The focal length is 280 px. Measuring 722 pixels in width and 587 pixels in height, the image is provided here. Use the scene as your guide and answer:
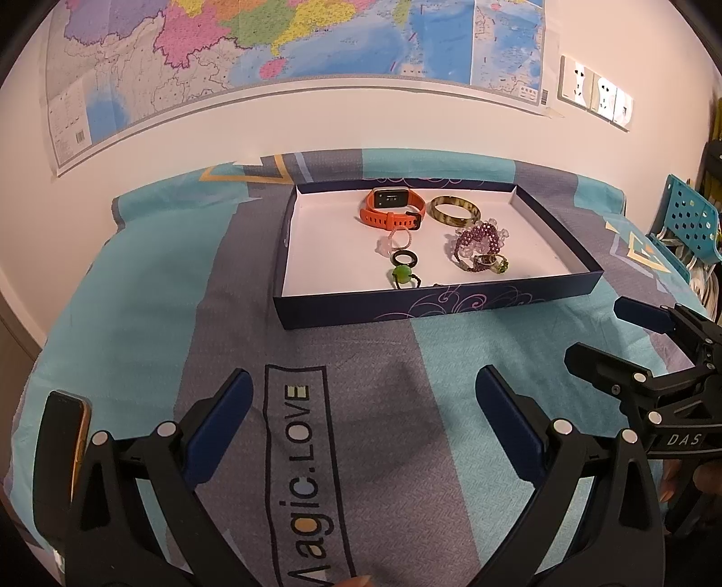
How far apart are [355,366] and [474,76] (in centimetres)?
41.4

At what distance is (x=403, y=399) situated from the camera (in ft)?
0.508

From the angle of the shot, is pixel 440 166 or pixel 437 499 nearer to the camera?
pixel 437 499

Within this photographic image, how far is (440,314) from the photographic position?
0.656ft

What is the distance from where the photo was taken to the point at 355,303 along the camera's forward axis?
0.179 m

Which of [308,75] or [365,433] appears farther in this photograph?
[308,75]

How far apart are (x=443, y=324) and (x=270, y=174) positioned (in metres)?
0.311

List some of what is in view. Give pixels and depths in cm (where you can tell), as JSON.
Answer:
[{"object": "brown bangle", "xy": [455, 208]}, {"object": "blue perforated chair", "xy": [686, 221]}, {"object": "shallow dark blue box", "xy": [406, 307], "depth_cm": 18.9}, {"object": "map", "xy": [270, 45]}, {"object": "green-stone ring", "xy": [494, 264]}, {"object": "pink ring", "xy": [392, 240]}]

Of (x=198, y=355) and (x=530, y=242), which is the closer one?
(x=198, y=355)

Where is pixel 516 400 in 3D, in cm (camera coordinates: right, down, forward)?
(5.4, 3.9, 8.2)

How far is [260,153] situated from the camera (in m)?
0.345

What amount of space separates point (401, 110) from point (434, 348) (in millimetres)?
327

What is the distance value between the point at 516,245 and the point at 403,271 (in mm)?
148

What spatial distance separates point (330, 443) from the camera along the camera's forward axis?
0.440ft

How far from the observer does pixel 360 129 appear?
0.343 metres

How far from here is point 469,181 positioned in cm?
31.8

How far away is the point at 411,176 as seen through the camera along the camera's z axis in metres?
0.374

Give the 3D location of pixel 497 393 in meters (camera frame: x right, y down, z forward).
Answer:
(0.050, 0.038, 0.091)
